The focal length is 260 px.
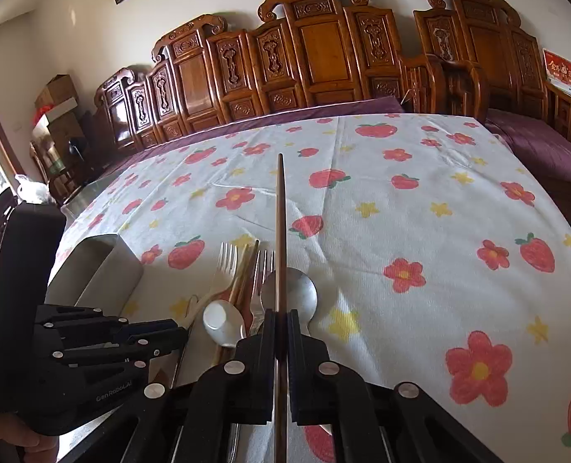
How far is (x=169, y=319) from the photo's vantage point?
0.637 feet

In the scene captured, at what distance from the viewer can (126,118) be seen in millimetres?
1423

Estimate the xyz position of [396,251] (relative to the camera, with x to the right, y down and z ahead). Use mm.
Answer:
(98, 16, 211)

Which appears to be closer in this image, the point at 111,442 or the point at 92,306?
the point at 111,442

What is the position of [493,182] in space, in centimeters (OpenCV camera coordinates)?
(27.3, -7.3, 25.1)

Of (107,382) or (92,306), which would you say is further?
(92,306)

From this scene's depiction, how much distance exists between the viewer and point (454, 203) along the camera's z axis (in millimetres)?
239

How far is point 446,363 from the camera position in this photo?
0.127 m

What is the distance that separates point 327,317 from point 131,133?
186.9 cm

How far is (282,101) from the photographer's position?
113.8 centimetres

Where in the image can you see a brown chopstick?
[279, 232]

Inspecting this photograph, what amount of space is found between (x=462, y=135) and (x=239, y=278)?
453mm

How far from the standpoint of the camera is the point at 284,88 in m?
1.104

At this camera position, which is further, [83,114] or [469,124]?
[83,114]

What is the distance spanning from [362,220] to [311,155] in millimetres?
185

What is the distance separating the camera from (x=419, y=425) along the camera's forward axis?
0.046 m

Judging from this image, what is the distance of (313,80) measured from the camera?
41.15 inches

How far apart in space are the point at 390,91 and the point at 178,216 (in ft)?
3.507
